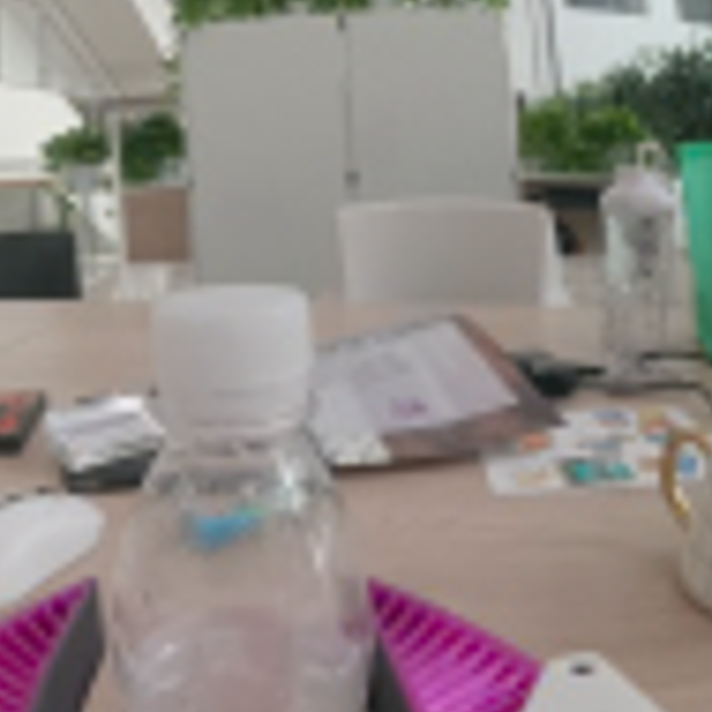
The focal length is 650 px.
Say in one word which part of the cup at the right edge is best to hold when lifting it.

Handle

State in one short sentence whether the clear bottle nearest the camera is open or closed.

The bottle is closed with a white cap.

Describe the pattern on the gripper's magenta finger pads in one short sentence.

The magenta pads have a row of parallel dark stripes or ridges.

Work out how far the surface at x=693, y=221 is from the camera's viewpoint. Give it in inches. Format: JSON

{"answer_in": 27.0}

